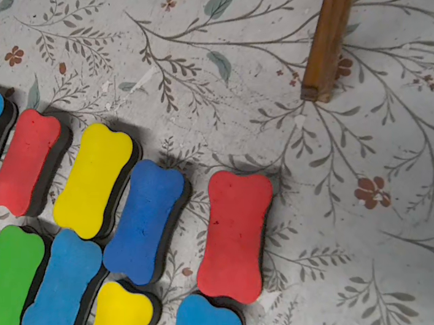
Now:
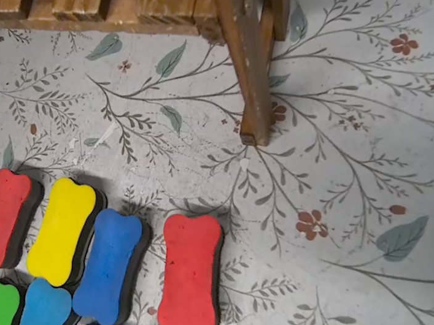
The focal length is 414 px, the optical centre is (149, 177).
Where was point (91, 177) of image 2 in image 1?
[126, 125]
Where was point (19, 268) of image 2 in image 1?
[44, 217]
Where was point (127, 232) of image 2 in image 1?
[168, 186]
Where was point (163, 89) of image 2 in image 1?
[212, 32]
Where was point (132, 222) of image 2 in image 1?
[174, 176]
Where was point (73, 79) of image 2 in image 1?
[109, 15]
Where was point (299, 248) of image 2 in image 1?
[357, 217]
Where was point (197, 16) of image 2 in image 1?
out of view
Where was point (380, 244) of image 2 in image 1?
out of view
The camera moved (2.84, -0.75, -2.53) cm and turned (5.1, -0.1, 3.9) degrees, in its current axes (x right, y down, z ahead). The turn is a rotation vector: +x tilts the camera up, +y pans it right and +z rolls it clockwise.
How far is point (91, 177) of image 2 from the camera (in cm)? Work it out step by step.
Same point in image 1: (126, 125)
Lens distortion: small
Without the rotation = (126, 125) rotated by (-5.1, 0.1, -3.9) degrees = (125, 164)
Parallax in x = 125 - 91 = 34 px
Pixels from centre = 125 - 149 = -24 px
Depth = (focal length * move right - pixels from centre * move ahead) / parallax = (414 * 2.84 - (-24) * (-2.53)) / 34 = (1175.76 - 60.72) / 34 = 1115.04 / 34 = 32.8 cm
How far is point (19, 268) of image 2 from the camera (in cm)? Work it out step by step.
Same point in image 1: (44, 217)
Lens distortion: small, but non-square pixels can throw off triangulation
Depth: about 33.4 cm
